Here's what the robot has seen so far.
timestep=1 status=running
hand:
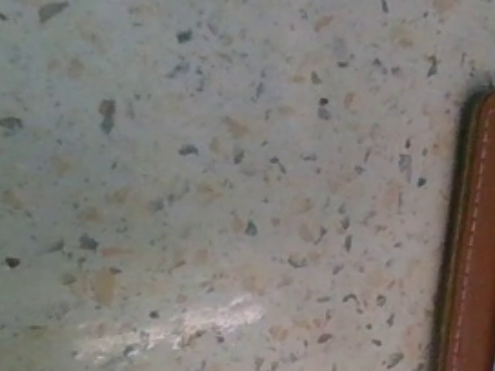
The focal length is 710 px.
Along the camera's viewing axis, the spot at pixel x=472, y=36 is 13 centimetres out.
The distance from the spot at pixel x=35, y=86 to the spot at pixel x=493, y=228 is 9 centimetres.
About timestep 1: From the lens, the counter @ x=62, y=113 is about 10 centimetres away.
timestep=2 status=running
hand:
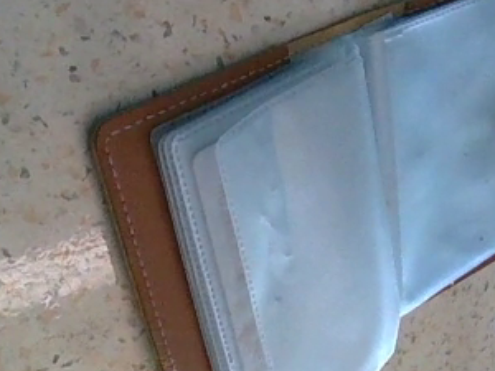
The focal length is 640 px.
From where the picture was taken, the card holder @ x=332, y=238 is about 17 centimetres away.
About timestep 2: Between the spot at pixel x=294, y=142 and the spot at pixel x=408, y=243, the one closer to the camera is the spot at pixel x=294, y=142.
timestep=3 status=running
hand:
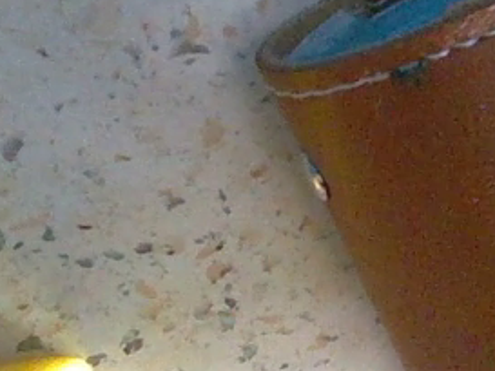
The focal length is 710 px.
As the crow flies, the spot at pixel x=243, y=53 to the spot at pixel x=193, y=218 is 2 centimetres.
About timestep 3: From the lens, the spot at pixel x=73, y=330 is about 9 centimetres away.
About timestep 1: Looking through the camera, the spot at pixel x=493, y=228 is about 14 centimetres away.
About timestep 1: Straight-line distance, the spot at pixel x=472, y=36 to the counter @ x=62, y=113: 7 centimetres.
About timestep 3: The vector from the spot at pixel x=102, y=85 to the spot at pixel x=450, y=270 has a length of 5 centimetres.
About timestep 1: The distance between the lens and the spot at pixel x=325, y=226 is 12 centimetres.
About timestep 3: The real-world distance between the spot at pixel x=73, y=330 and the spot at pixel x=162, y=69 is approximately 4 centimetres.
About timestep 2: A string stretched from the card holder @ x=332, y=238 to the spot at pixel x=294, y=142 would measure 3 centimetres.
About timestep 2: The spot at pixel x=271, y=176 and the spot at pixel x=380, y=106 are 4 centimetres apart.
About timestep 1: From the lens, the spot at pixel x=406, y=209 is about 13 centimetres away.
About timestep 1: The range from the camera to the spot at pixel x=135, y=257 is 11 centimetres.
